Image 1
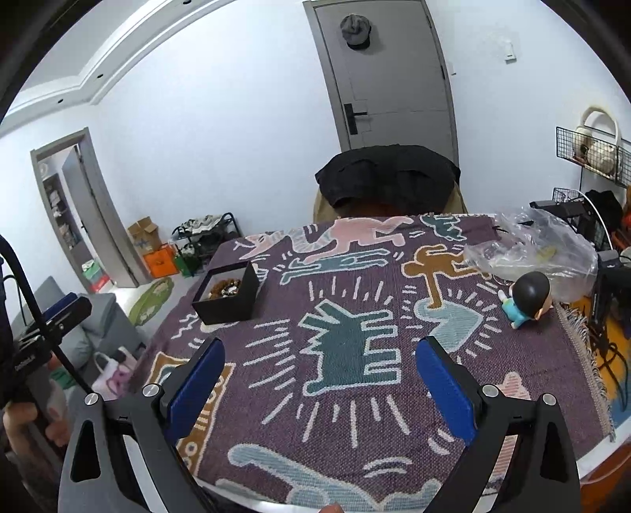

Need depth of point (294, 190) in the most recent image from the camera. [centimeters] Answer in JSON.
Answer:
{"result_cm": 186.0}
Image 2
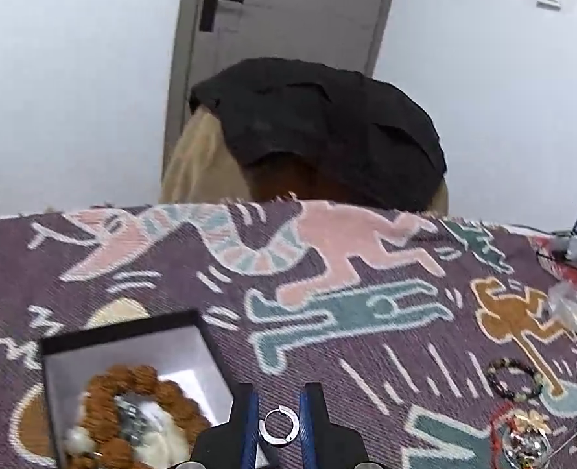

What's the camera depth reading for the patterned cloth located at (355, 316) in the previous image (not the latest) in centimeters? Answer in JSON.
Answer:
{"result_cm": 38.4}
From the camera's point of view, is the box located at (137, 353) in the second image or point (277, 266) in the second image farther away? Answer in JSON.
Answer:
{"result": "point (277, 266) in the second image"}
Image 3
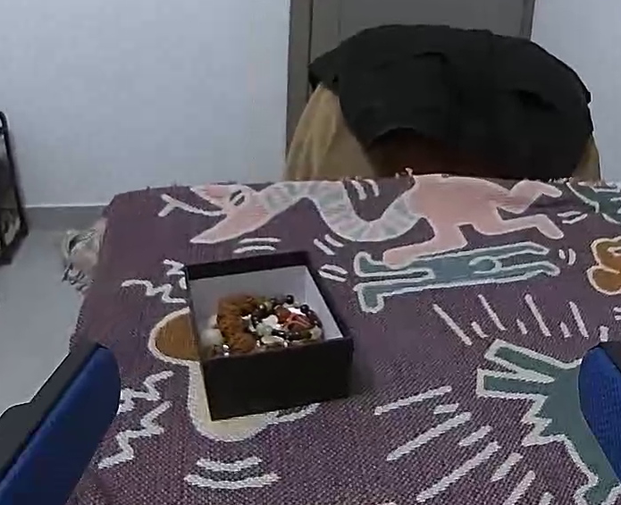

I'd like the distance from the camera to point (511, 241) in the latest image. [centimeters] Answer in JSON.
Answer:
{"result_cm": 59.7}
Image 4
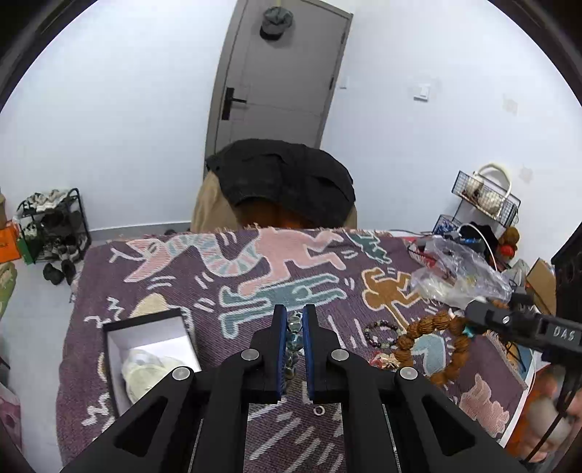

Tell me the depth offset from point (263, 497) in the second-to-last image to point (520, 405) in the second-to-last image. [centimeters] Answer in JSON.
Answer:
{"result_cm": 6.9}
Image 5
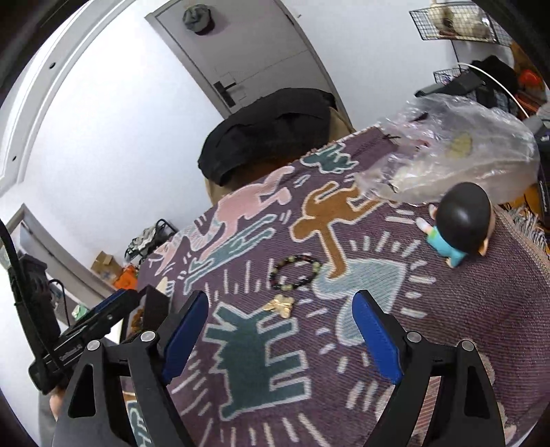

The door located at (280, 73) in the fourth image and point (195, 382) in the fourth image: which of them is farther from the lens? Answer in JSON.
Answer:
{"result": "door located at (280, 73) in the fourth image"}
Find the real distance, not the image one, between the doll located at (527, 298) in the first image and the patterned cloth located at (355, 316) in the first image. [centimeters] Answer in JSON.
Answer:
{"result_cm": 26.8}
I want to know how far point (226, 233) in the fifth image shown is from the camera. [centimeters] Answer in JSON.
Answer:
{"result_cm": 45.1}
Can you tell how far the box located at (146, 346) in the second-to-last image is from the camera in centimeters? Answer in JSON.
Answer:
{"result_cm": 22.5}
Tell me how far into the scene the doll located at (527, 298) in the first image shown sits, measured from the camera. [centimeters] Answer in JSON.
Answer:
{"result_cm": 23.5}
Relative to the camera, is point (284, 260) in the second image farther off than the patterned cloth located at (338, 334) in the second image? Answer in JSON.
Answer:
{"result": true}
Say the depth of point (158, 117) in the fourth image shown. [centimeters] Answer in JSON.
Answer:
{"result_cm": 106.9}
